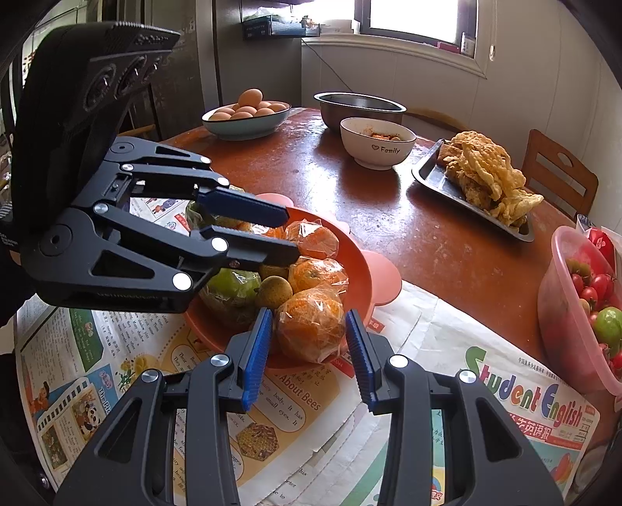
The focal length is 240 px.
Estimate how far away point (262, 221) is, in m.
0.153
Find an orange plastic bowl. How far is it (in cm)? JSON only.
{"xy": [374, 278], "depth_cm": 16.1}
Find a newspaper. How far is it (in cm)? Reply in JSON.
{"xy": [448, 341], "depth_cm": 14.8}
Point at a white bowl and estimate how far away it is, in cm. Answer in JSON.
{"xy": [372, 153], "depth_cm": 29.0}
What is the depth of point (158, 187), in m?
0.120
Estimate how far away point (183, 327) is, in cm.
15.7
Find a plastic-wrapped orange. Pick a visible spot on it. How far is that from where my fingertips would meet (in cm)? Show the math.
Where the fingertips would meet: at (310, 322), depth ~ 12.9 cm
Plastic-wrapped orange: at (310, 322), depth ~ 10.7 cm
Ahead = object depth - fingertip depth = 10.7 - 12.9 = -2.2 cm
Right of the fingertips ~ 0.0 cm
Down from the fingertips ~ -0.6 cm
Total distance = sqrt(ahead**2 + right**2 + down**2) = sqrt((-2.2)**2 + 0.0**2 + (-0.6)**2) = 2.3 cm
